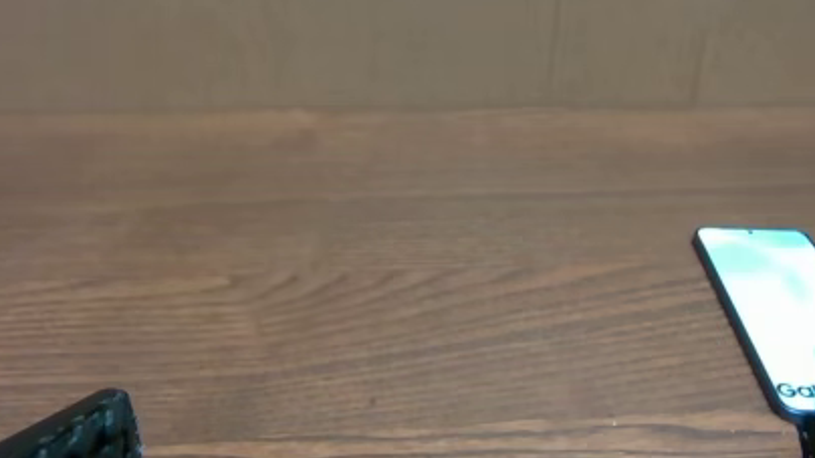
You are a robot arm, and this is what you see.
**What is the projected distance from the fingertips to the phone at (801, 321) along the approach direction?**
Roughly 22 centimetres

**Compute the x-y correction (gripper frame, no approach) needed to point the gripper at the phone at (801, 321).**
19 centimetres to the right / 15 centimetres down

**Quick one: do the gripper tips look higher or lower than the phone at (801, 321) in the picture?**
Lower

